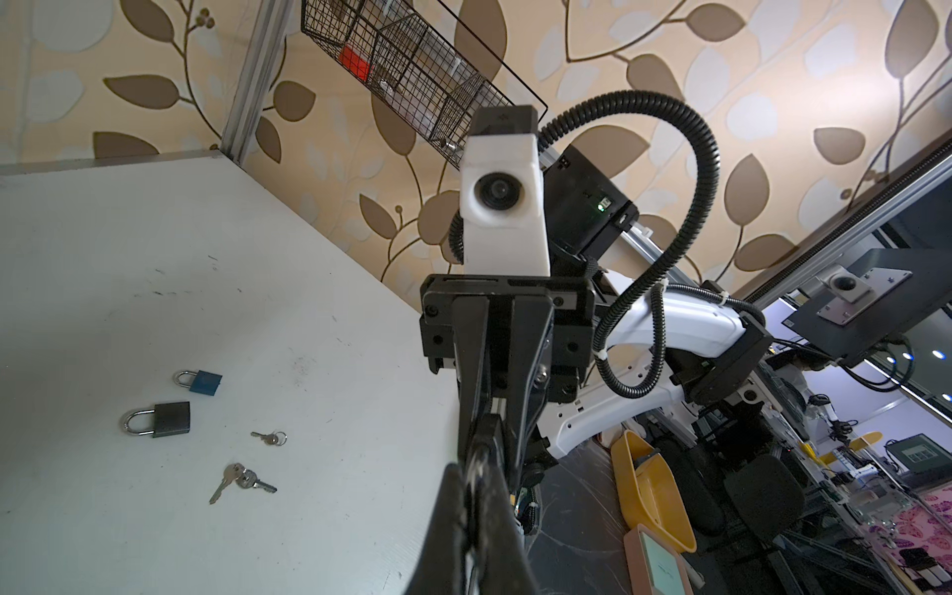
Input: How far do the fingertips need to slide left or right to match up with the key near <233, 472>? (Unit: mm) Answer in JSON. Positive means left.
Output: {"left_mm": 258}
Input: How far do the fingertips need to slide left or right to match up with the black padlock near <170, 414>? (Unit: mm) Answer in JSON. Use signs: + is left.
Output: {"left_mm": 317}
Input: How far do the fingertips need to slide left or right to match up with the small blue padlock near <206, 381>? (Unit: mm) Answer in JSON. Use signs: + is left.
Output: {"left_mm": 311}
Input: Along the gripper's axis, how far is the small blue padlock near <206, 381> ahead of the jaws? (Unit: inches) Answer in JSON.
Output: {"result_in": 9.7}
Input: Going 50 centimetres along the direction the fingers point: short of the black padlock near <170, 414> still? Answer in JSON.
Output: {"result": false}
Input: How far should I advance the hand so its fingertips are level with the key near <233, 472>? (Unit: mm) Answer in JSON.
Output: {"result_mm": 181}
